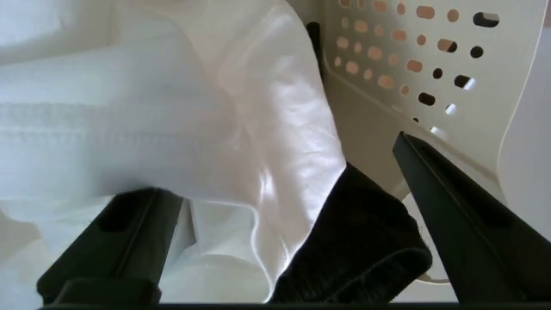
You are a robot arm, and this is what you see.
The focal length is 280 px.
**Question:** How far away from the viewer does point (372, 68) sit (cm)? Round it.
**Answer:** 42 cm

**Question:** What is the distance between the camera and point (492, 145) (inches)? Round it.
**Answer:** 12 in

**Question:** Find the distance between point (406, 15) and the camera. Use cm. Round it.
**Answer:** 34 cm

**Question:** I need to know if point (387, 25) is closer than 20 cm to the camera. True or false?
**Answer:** False

